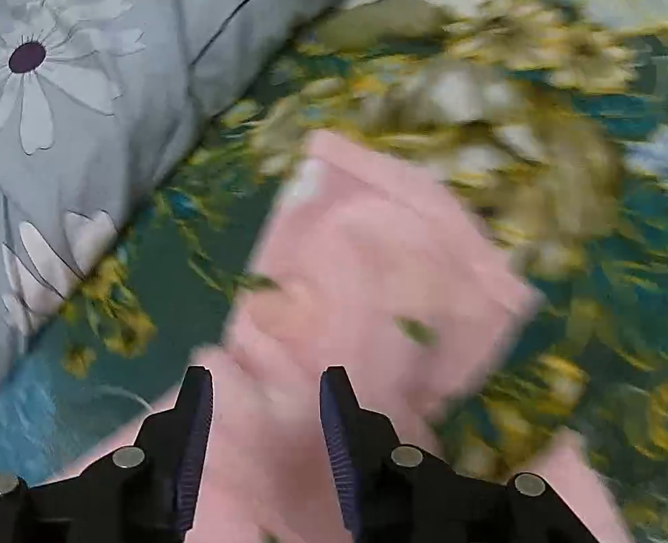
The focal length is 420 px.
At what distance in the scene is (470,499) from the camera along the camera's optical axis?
0.228 feet

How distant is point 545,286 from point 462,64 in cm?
15.7

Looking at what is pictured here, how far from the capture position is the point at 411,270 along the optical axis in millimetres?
244

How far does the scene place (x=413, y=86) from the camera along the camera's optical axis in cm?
26.1

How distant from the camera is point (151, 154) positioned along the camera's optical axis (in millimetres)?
269

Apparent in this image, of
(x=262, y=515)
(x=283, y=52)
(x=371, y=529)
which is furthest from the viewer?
(x=283, y=52)

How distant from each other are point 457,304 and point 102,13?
32.4cm

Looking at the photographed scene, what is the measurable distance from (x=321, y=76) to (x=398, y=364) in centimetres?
19.6

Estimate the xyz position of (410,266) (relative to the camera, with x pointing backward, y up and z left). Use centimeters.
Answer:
(-24.4, 0.3, -4.5)

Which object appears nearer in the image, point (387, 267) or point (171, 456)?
point (171, 456)

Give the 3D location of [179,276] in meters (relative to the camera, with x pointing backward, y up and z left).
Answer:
(-0.262, -0.003, 0.101)

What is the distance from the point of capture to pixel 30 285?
0.259m

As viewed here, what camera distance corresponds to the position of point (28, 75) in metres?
0.245

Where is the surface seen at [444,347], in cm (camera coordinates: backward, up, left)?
(-23.6, -4.4, -6.5)

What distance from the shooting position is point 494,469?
0.222 m

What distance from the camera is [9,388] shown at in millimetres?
272

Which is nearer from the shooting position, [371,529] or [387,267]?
[371,529]

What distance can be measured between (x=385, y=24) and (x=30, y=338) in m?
0.372

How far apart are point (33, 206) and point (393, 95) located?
272 mm

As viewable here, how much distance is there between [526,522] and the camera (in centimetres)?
6.2

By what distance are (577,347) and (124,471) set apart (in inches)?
9.83

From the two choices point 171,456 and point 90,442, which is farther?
point 90,442

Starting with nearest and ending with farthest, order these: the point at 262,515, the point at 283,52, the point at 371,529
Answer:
the point at 371,529, the point at 262,515, the point at 283,52
